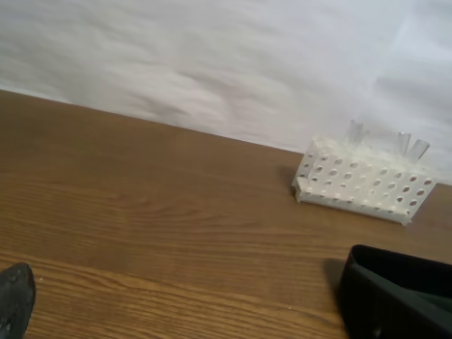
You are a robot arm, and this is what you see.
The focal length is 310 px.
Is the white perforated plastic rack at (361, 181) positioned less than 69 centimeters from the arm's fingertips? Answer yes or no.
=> yes
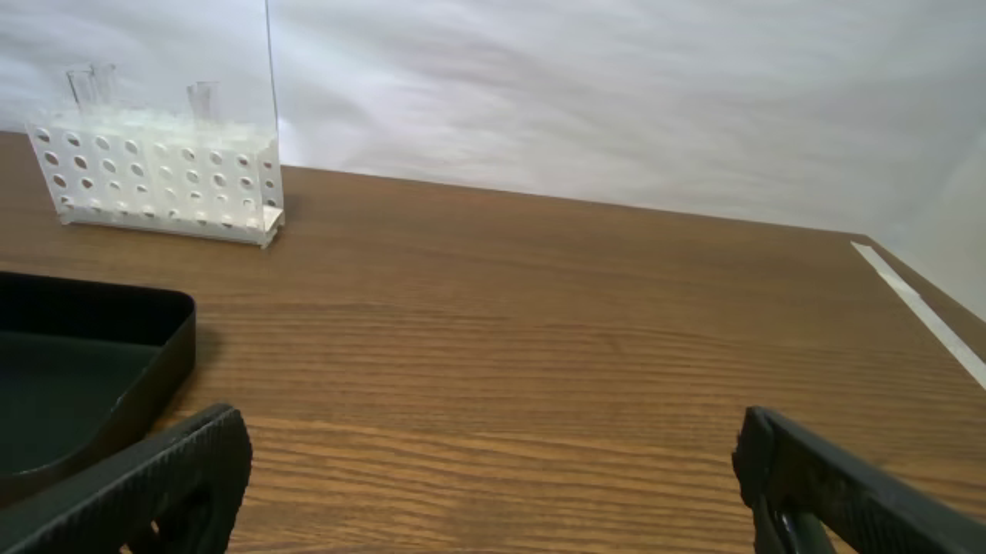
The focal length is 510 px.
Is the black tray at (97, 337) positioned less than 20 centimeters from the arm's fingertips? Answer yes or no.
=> no
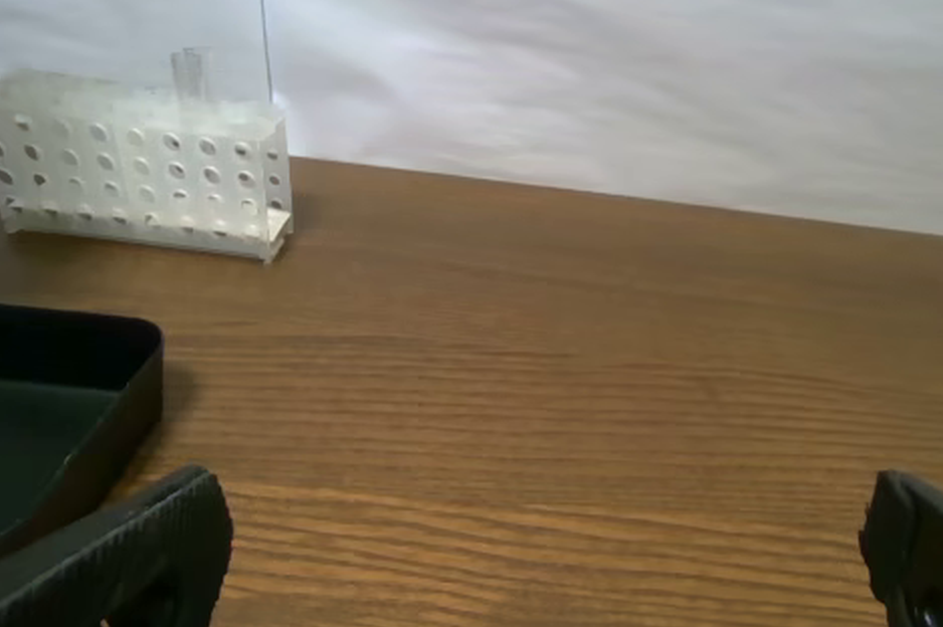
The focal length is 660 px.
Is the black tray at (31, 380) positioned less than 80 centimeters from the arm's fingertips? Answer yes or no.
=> yes
